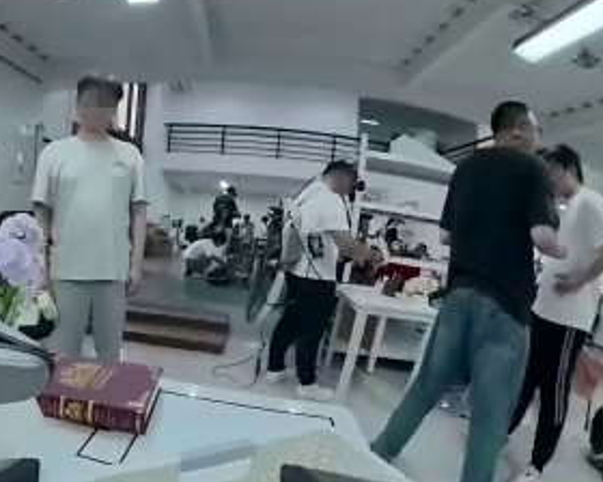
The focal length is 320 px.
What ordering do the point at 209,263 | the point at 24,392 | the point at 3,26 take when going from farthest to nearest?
the point at 209,263
the point at 3,26
the point at 24,392

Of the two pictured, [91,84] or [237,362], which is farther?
[237,362]

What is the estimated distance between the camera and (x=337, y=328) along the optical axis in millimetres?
2902

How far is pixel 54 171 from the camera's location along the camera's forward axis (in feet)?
3.42

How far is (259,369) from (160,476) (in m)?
2.44

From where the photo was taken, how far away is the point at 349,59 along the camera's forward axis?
3.37 metres

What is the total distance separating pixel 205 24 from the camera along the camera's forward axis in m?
2.37

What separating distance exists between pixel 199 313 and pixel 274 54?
2.77 meters

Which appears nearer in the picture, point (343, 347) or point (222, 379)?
point (222, 379)

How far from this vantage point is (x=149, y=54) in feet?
10.14

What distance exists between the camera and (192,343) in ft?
8.63

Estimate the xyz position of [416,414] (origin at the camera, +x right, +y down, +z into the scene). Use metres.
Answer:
(0.622, 0.810, 1.560)

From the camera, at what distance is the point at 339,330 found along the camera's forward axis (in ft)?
9.68

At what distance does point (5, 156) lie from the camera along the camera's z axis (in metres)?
1.88

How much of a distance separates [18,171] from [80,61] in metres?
1.67

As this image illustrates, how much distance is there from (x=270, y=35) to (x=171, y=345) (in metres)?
2.98

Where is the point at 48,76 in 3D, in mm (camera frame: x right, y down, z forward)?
(-2593, -2057, 2845)

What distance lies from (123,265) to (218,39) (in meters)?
2.69

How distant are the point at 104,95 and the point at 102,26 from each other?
7.013ft

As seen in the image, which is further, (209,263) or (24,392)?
(209,263)

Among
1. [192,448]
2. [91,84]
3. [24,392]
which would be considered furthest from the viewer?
[91,84]

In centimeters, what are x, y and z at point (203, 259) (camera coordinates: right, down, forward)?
(-142.8, 24.8, 476.1)

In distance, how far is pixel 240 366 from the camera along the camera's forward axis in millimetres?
2452
